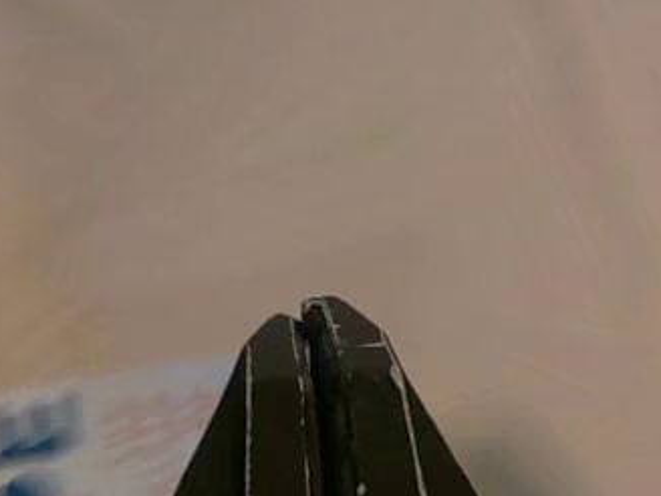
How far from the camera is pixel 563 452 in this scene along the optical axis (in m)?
0.393

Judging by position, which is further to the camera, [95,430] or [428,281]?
[428,281]

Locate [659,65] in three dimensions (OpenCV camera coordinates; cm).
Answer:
(20.2, -11.2, 53.2)

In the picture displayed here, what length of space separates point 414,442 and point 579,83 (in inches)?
18.83

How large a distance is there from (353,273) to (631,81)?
8.53 inches

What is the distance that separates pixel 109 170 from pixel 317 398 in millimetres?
435

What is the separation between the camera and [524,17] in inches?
21.94

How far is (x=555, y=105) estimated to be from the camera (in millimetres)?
510

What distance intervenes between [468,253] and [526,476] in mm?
122

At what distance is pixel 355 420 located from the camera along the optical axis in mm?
80

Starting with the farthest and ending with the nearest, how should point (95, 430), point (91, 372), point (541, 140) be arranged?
point (541, 140), point (91, 372), point (95, 430)

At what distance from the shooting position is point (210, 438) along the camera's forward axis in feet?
0.270

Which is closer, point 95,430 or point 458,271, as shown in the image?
point 95,430

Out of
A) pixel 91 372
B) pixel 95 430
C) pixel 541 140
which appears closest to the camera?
pixel 95 430

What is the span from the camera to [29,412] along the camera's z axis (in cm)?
35.3

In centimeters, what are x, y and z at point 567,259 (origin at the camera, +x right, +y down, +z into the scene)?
(12.3, 0.6, 44.7)

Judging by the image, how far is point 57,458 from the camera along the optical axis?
351 millimetres

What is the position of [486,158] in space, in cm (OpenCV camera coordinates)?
(8.9, -5.1, 48.8)

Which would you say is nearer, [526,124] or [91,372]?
[91,372]

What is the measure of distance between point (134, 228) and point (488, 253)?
0.199m

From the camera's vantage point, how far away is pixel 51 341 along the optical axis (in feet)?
1.426

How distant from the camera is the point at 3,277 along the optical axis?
458 millimetres
